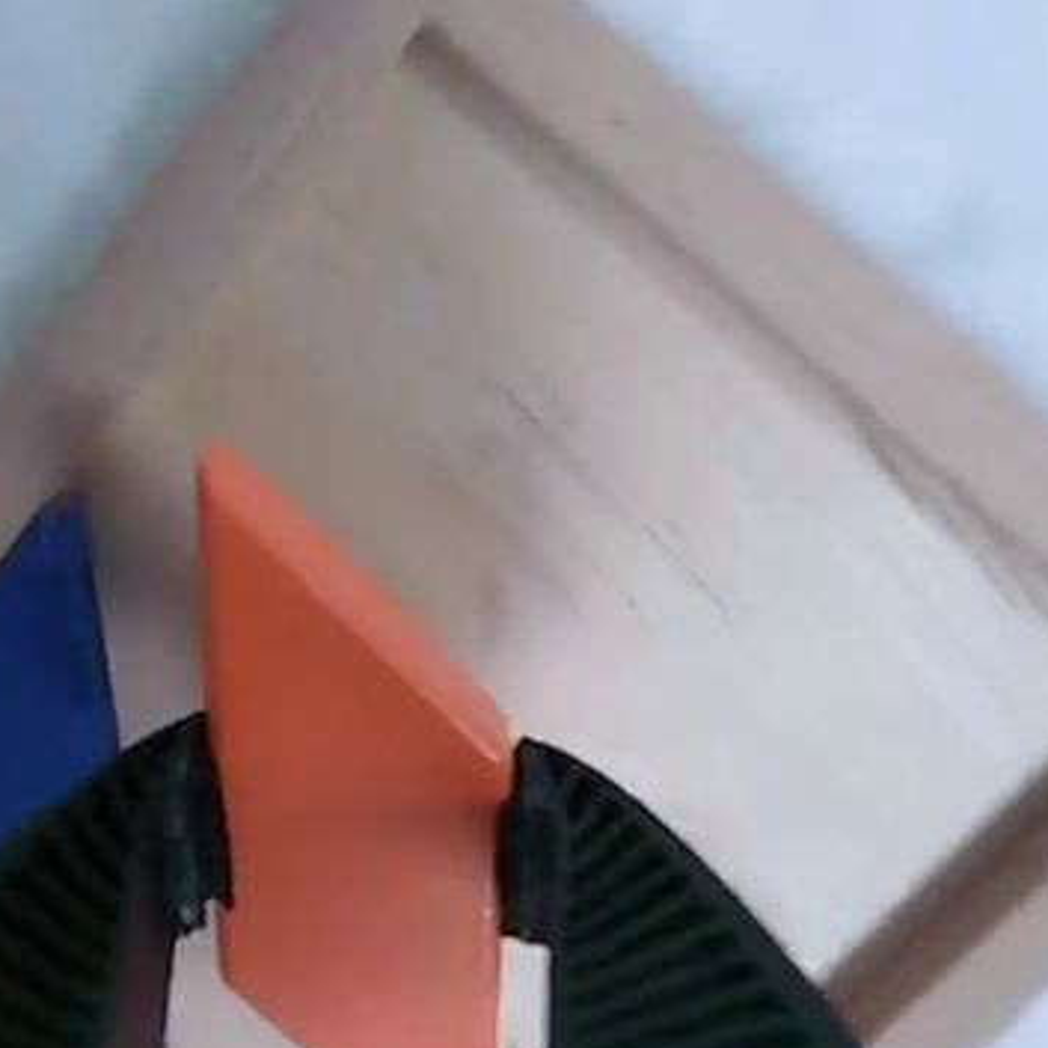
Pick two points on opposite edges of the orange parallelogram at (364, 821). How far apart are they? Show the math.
Actual span ~ 2.5 cm
Edge pixels: (226, 829), (504, 813)
Span in the image = sqrt((504 - 226)**2 + (829 - 813)**2) = 278 px
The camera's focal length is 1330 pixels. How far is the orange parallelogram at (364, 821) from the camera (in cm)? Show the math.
Depth = focal length * actual span / span in the image = 1330 * 2.5 / 278 = 12.0 cm
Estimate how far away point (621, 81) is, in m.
0.12
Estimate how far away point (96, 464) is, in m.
0.13
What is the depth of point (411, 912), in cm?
12.2
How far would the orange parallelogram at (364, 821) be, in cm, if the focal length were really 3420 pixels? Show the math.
Depth = focal length * actual span / span in the image = 3420 * 2.5 / 278 = 30.8 cm
